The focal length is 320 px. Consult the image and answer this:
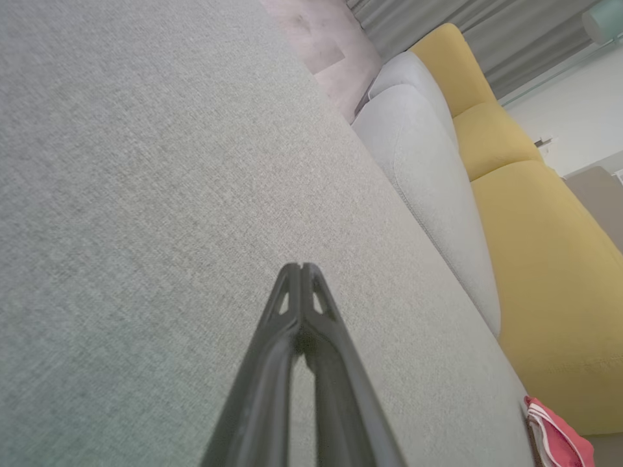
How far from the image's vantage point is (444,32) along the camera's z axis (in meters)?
2.465

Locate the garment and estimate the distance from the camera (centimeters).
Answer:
(559, 438), 43.6 centimeters

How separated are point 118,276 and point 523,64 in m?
4.015

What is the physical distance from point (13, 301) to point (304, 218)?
16.5cm

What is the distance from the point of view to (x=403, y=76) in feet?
5.529

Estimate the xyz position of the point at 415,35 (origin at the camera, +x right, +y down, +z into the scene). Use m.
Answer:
(1.028, -1.956, 3.215)

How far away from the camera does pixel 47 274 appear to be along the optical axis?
11.1 centimetres

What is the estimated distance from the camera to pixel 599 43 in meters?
2.552

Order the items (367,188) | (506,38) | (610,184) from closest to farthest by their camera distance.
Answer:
1. (367,188)
2. (610,184)
3. (506,38)

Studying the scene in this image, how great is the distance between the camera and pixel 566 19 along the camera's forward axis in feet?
9.344

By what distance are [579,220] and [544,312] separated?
419mm

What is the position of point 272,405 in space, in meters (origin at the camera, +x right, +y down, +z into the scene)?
(-0.007, 0.033, 0.059)

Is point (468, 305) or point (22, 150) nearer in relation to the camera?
point (22, 150)

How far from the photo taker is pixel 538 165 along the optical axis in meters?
1.468

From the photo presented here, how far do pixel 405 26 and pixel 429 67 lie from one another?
973 millimetres

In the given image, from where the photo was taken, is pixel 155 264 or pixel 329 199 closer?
pixel 155 264

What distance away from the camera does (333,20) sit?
2.365m

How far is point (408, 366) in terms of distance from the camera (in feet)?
0.840
